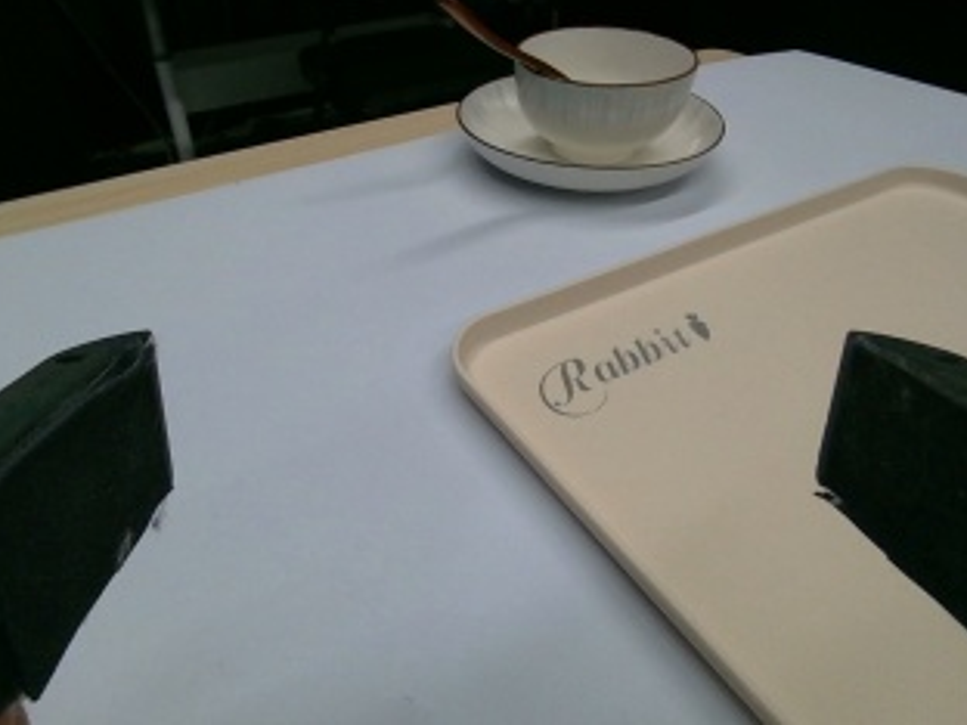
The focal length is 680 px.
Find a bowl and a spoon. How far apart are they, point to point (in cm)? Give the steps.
Bowl: pixel (599, 113), depth ≈ 40.0 cm
Spoon: pixel (481, 32), depth ≈ 37.2 cm
Difference across the image ≈ 8.0 cm
Depth difference = 40.0 - 37.2 = 2.8 cm
Distance = √(difference across the image² + depth difference²) = √(8.0² + 2.8²) = 8.5 cm
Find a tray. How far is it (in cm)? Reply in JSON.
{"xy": [649, 376], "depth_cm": 30.0}
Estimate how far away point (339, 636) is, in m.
0.21
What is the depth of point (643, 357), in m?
0.31
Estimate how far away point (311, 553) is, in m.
0.23
